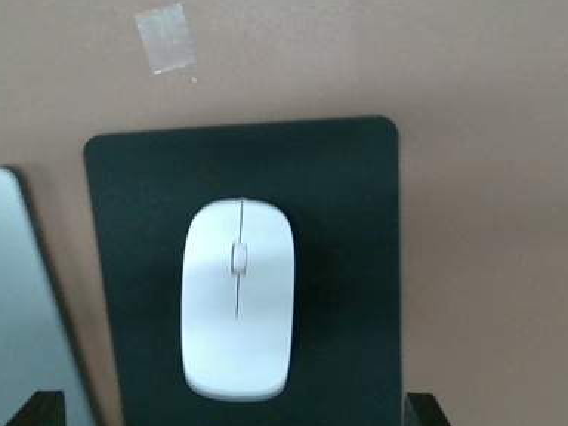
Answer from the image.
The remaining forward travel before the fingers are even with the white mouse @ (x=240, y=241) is 13.1 centimeters.
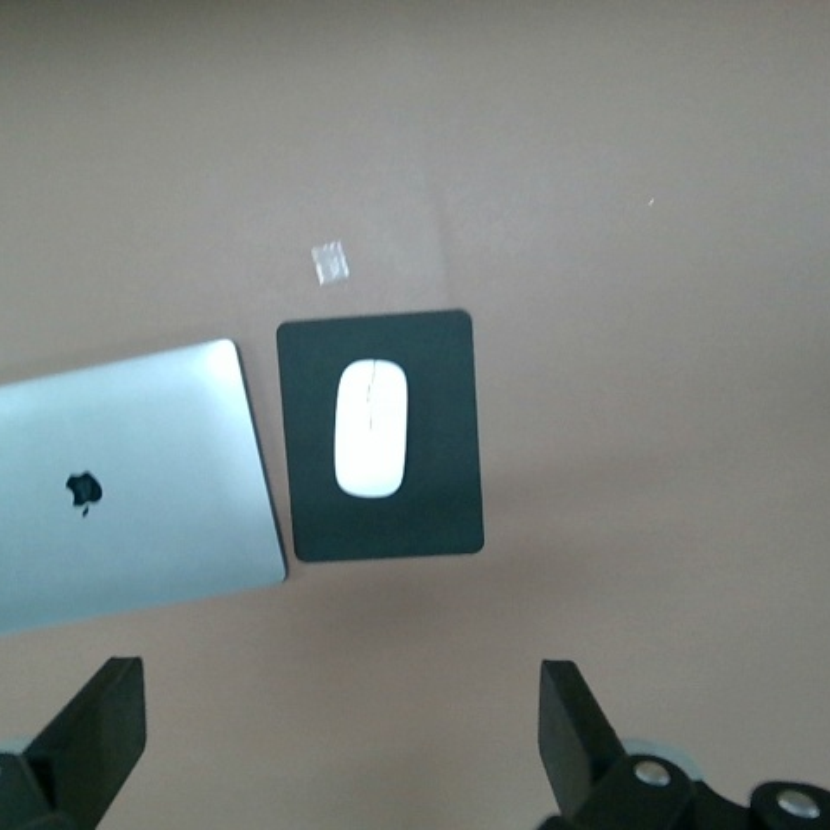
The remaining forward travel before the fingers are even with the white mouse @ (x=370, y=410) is 38.3 centimeters.
